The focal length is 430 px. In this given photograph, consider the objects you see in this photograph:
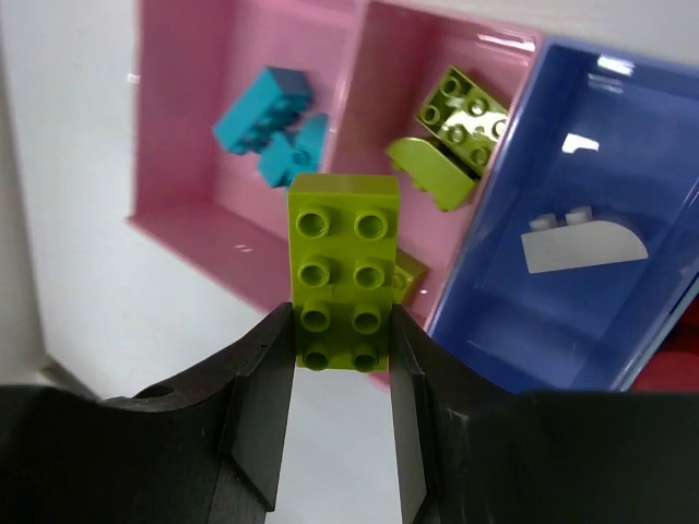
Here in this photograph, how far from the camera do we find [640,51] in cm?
18.5

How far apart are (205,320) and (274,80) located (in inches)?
9.56

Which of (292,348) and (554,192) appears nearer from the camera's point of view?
(292,348)

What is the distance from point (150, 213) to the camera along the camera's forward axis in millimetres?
306

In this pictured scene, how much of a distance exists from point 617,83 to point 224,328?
34.2 cm

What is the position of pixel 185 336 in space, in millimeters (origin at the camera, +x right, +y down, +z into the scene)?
(-174, 78, 427)

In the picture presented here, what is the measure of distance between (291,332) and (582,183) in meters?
0.16

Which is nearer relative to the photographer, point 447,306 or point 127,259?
point 447,306

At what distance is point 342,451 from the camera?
0.35 m

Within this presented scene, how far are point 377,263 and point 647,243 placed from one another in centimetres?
14.9

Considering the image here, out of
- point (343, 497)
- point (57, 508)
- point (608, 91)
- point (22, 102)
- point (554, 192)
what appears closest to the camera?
point (57, 508)

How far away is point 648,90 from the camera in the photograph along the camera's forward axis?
18.3cm

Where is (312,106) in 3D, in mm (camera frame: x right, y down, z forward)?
(-30, -98, 275)

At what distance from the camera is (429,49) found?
0.22 metres

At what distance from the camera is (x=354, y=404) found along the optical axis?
0.33 m

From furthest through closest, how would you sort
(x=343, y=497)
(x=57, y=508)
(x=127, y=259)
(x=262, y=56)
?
(x=127, y=259) → (x=343, y=497) → (x=262, y=56) → (x=57, y=508)

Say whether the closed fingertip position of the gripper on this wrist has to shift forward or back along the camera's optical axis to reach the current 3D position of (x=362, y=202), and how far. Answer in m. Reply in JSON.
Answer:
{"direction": "back", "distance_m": 0.029}

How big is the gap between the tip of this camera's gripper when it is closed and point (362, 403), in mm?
196

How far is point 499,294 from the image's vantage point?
9.56 inches

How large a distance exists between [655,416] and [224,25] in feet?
1.07

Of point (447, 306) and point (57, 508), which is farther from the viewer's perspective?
point (447, 306)

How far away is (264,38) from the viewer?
281 millimetres

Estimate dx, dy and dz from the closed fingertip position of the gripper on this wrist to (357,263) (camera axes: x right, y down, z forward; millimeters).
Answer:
(5, -18, -23)

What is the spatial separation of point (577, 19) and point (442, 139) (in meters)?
0.08

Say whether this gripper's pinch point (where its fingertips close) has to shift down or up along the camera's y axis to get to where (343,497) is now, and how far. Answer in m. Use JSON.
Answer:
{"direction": "down", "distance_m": 0.184}

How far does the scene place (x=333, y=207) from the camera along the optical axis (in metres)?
0.12

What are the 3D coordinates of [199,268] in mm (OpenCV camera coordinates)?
(-99, 6, 265)
